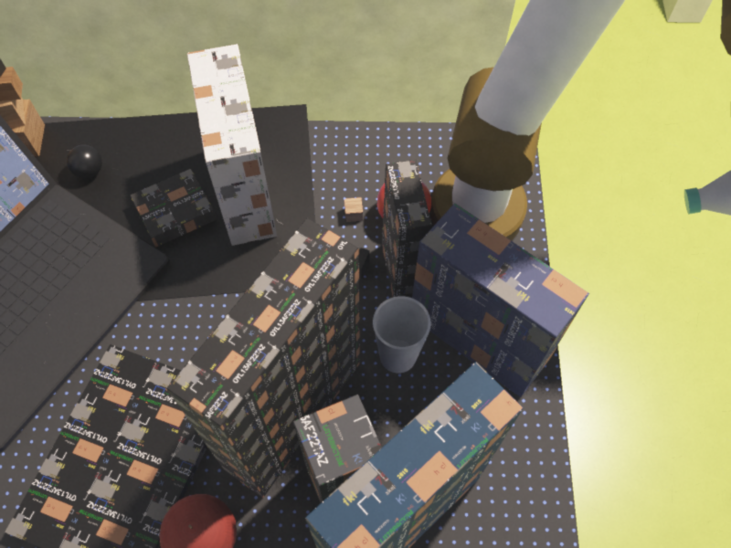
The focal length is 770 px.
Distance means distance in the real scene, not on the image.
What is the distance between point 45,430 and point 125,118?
46.9 cm

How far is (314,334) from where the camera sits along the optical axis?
0.72 metres

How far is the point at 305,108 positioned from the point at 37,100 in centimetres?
78.7

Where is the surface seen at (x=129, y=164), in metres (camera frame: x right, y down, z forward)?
(-0.337, -0.156, 1.101)

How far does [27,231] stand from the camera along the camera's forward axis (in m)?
1.04

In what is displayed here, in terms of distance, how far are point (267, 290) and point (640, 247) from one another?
1295 mm

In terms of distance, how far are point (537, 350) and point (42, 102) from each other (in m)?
1.27

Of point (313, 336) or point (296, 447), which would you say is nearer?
point (313, 336)

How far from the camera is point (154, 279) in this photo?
101.5cm

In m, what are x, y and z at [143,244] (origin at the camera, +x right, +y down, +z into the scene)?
(-0.297, -0.040, 1.029)

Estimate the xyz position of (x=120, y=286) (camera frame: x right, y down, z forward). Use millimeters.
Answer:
(-318, 16, 1001)

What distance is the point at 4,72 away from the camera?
1001 millimetres

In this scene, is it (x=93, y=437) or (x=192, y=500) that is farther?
(x=93, y=437)

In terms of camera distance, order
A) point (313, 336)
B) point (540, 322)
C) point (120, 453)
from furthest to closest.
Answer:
point (120, 453) > point (540, 322) > point (313, 336)

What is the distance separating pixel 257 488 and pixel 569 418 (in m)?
0.91

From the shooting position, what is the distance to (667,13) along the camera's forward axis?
206.4 cm

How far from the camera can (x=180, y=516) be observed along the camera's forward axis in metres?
0.81

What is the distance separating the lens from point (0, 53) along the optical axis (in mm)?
1508

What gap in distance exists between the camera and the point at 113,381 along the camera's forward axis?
93.6cm

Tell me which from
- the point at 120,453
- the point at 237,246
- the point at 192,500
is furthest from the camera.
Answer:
the point at 237,246

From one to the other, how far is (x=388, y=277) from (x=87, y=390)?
0.40m

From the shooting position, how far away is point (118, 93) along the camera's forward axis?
5.280 ft
